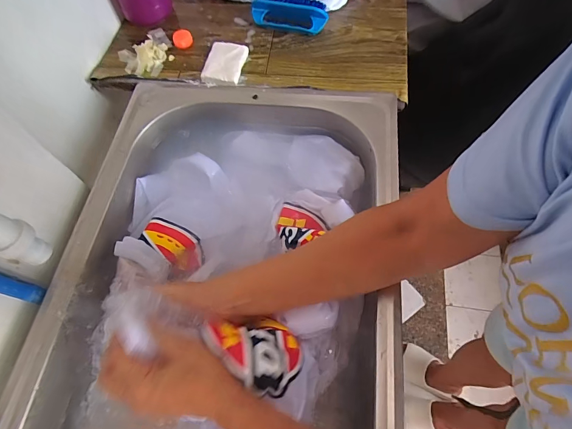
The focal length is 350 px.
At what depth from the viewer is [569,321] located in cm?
20.9

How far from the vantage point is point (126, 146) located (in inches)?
19.74

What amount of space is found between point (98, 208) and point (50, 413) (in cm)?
23.8

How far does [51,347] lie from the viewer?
38.5 cm

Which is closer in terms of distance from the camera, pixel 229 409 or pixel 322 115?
pixel 229 409

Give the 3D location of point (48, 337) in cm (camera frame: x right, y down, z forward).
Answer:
(-26.6, 13.8, 38.7)

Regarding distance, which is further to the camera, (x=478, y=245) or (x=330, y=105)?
(x=330, y=105)

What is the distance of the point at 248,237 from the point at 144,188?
175 millimetres

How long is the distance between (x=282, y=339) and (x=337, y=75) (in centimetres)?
39.9

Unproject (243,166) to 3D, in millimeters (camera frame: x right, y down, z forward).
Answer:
(-65, -73, 530)

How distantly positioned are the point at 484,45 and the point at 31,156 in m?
1.171

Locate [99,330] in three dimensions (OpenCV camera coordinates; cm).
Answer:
(-22.0, 13.7, 40.8)

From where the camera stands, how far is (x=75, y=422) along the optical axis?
0.391m

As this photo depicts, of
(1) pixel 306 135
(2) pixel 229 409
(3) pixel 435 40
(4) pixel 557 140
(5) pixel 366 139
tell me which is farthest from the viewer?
(3) pixel 435 40

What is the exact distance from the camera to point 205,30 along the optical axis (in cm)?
59.6

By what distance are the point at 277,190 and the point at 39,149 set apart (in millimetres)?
305

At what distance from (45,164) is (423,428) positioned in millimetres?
1105

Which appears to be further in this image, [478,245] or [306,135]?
[306,135]

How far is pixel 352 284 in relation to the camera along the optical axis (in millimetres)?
355

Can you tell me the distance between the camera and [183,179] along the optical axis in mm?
518

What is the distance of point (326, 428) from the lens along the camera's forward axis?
360 mm

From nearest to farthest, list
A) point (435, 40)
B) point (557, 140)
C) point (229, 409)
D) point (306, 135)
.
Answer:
point (557, 140), point (229, 409), point (306, 135), point (435, 40)

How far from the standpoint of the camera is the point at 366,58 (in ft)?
1.815
